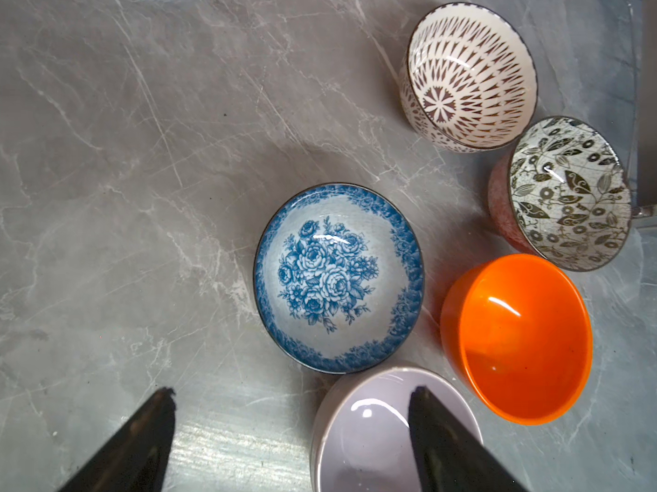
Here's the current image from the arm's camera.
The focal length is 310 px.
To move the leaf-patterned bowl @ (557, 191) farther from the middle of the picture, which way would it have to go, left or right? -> right
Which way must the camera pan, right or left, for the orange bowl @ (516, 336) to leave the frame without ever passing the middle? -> left
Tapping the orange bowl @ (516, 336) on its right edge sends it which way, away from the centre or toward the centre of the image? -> toward the centre
